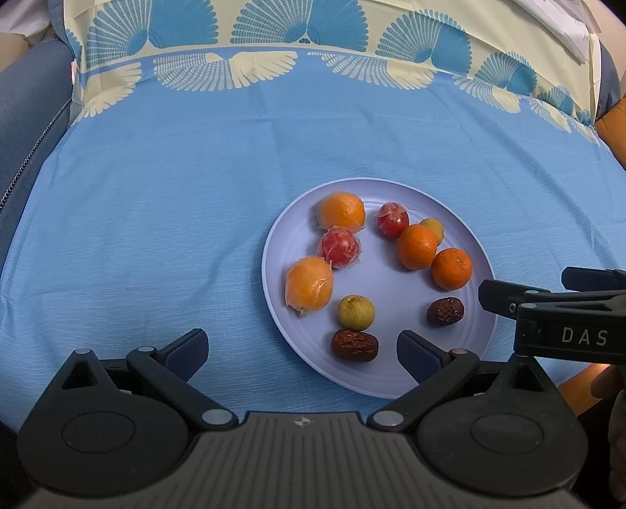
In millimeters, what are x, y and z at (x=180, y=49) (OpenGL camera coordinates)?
(-232, 395, -400)

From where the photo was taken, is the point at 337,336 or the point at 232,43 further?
the point at 232,43

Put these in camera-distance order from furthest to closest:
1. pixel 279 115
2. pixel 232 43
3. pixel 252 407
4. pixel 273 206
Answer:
pixel 232 43 → pixel 279 115 → pixel 273 206 → pixel 252 407

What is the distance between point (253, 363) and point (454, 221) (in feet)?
0.711

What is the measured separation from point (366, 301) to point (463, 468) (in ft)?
0.537

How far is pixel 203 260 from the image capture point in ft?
0.768

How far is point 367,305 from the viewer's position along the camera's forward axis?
0.200 meters

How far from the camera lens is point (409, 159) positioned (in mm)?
328

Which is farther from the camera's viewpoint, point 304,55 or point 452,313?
point 304,55

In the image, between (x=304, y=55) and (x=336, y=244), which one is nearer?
(x=336, y=244)

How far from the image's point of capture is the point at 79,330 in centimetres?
18.5

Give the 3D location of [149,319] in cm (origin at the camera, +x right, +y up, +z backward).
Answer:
(-12.0, -4.5, -20.1)

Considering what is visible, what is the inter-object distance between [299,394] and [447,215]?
20.7 centimetres

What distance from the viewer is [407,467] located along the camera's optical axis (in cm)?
4.3

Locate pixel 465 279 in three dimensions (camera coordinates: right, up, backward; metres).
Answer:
(0.134, -0.015, -0.217)

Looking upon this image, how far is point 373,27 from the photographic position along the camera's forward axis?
0.446 metres

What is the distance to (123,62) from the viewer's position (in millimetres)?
368

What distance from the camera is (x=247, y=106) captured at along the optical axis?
36.2cm

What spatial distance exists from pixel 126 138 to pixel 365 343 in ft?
1.250

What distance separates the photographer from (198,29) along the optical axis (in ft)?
1.252

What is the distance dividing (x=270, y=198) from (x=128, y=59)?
17.35 inches

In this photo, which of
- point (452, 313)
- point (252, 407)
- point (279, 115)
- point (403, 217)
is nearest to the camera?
point (252, 407)

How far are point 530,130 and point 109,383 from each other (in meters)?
0.749
